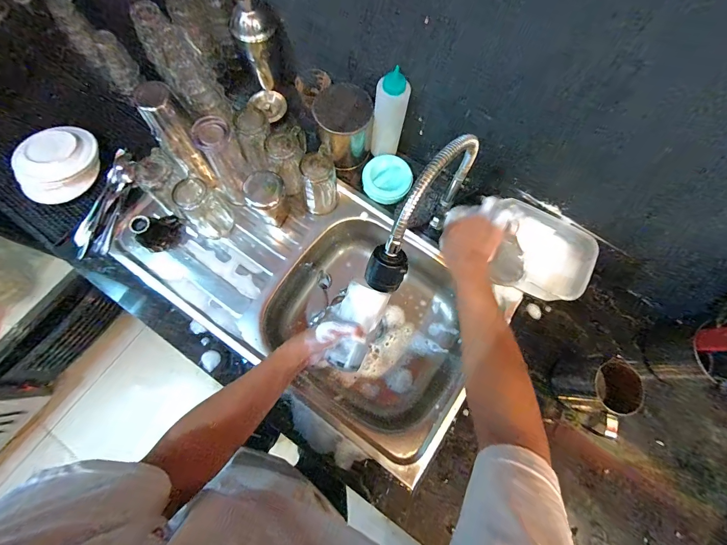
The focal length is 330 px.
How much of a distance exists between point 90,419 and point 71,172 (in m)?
1.26

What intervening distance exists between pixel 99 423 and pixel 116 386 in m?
0.17

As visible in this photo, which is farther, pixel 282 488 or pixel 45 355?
pixel 45 355

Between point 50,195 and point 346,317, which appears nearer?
point 346,317

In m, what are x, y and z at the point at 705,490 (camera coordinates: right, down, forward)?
(0.572, 0.365, 0.549)

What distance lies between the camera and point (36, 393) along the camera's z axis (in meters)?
1.24

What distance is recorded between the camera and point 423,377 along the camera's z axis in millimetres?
708

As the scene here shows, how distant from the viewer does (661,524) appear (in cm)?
54.0

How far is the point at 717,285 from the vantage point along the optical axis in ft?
1.75

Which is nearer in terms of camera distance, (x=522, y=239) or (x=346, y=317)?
(x=346, y=317)

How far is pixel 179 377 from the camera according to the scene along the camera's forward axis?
1.57 meters

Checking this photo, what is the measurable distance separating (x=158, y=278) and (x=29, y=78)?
0.66m

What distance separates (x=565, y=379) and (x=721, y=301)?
0.866 ft

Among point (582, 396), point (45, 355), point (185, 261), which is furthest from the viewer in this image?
point (45, 355)

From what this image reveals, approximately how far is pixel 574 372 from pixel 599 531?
0.25 metres

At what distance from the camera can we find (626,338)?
0.66m

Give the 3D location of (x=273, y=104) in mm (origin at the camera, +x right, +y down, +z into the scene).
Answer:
(-205, -383, 751)

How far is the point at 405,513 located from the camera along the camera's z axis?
53.3 cm

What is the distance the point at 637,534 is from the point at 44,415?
1.88 m

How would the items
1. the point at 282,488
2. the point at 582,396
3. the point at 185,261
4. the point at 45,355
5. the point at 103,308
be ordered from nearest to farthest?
the point at 282,488 < the point at 582,396 < the point at 185,261 < the point at 45,355 < the point at 103,308

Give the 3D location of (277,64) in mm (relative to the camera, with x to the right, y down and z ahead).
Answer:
(-184, -448, 708)

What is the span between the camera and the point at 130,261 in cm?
65.1

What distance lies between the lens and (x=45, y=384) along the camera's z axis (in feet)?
4.12
